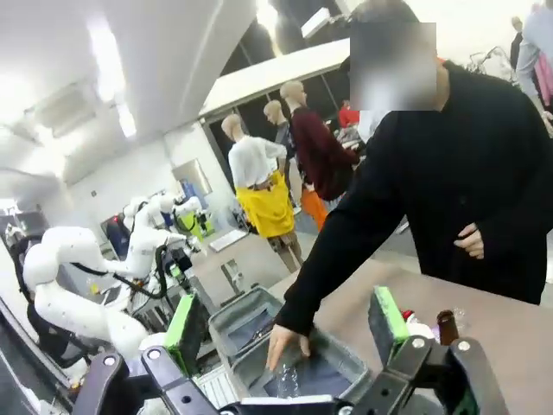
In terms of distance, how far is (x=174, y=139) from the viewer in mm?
5198

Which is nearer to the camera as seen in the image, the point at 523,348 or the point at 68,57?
the point at 523,348

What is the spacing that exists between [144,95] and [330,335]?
336.0cm

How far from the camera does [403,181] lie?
72.0 cm

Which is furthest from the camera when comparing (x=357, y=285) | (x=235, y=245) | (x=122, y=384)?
(x=235, y=245)

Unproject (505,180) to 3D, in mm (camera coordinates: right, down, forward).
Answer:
(466, -70, 519)

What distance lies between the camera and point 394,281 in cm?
85.3

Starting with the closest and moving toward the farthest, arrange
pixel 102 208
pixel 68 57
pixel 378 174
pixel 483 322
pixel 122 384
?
pixel 122 384, pixel 483 322, pixel 378 174, pixel 68 57, pixel 102 208

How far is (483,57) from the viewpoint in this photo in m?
3.09

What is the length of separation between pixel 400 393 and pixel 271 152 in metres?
2.46

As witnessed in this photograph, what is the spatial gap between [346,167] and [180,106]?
10.113 feet

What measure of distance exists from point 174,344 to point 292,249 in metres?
2.53

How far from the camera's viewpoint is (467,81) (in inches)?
21.30

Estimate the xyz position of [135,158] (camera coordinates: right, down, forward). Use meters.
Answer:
(-2.428, -0.960, 4.997)

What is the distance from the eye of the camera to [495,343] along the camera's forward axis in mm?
468

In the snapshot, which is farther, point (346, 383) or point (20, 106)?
point (20, 106)

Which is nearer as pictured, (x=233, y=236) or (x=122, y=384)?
(x=122, y=384)

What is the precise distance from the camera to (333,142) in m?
1.95

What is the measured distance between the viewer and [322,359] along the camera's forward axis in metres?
0.69

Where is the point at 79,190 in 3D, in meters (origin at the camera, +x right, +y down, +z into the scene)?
(-3.342, -0.406, 4.635)

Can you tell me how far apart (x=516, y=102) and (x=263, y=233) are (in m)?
2.17

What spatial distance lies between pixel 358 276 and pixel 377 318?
2.966 feet

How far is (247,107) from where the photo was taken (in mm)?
5194
